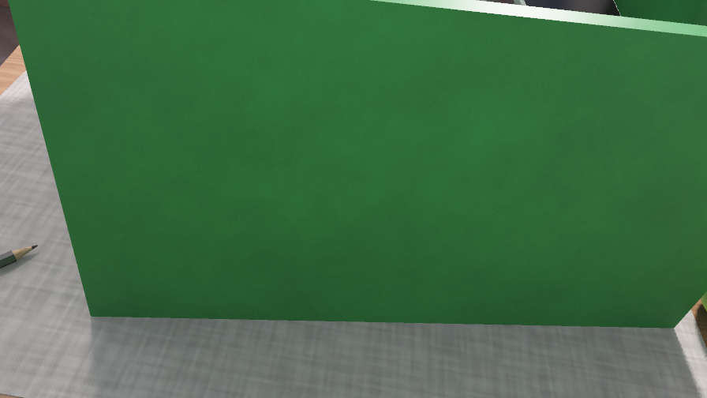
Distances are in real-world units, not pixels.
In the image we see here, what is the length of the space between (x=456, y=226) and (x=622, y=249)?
0.110 meters

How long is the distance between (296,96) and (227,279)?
0.444 feet

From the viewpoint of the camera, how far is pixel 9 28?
207.2cm

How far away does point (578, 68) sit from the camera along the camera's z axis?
0.266 meters

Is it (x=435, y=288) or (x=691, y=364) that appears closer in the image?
(x=435, y=288)

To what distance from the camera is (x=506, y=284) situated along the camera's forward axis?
0.373 meters

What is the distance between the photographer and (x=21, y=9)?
227 millimetres

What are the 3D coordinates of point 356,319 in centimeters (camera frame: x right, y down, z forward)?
(0.2, 7.9, 38.6)

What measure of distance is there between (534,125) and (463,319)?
0.161 m

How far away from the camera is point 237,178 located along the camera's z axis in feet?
0.966

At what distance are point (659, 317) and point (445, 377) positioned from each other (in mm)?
167

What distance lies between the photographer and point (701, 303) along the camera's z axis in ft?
1.469

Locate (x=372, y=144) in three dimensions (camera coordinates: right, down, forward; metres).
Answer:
(0.009, -0.026, 0.287)

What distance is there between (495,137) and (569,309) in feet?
0.556

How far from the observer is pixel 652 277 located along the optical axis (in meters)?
0.380

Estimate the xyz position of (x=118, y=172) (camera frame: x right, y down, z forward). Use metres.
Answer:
(-0.114, -0.013, 0.286)

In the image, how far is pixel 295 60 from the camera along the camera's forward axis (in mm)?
252

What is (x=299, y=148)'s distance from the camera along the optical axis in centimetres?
28.4

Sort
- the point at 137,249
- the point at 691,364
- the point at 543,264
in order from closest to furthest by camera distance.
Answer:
the point at 137,249 < the point at 543,264 < the point at 691,364

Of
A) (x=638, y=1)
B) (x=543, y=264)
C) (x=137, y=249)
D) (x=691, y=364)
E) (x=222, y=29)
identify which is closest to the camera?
(x=222, y=29)

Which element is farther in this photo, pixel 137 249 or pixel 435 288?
pixel 435 288

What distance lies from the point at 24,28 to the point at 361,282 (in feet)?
0.724
